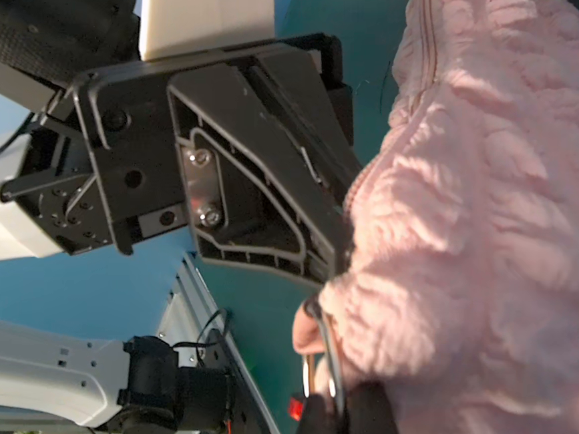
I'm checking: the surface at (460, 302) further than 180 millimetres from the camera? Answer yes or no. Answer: no
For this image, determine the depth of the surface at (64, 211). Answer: about 263 millimetres
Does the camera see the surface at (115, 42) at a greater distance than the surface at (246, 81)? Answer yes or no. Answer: yes
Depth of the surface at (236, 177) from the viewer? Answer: about 156 millimetres
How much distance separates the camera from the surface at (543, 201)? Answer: about 104 millimetres
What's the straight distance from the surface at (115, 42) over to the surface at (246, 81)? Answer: about 107 millimetres
